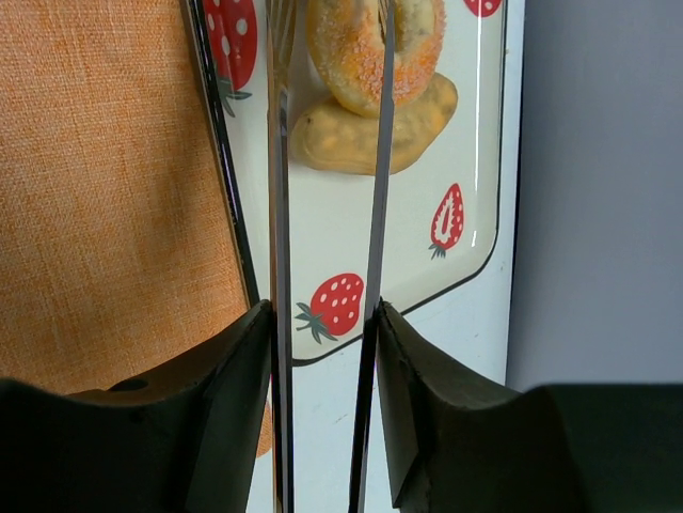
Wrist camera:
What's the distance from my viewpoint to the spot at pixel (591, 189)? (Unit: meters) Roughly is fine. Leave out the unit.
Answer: 0.41
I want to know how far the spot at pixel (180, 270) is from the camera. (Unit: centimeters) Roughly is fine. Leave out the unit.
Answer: 23
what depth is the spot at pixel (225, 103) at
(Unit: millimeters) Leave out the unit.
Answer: 227
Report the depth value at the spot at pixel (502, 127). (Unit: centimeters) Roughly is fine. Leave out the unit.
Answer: 38
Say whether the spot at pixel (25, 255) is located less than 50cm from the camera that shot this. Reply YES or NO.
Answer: YES.
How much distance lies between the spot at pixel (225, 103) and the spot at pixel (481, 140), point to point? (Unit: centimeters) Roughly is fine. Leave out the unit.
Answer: 24
